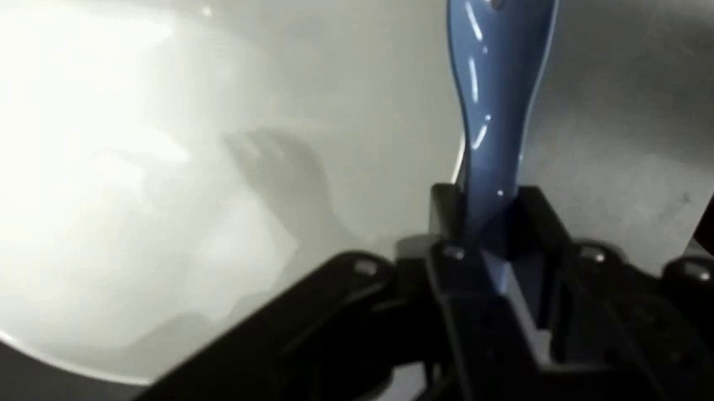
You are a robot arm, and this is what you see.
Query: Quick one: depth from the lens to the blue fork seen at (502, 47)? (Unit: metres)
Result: 0.151 m
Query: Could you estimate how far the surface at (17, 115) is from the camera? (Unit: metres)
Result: 0.212 m
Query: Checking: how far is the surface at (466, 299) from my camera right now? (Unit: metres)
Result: 0.105 m
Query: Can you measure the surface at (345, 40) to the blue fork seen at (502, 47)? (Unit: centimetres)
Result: 10.1 cm
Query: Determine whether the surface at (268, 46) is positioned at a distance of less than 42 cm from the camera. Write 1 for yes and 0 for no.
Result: 1
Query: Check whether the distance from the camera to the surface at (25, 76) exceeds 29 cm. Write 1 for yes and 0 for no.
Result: 0
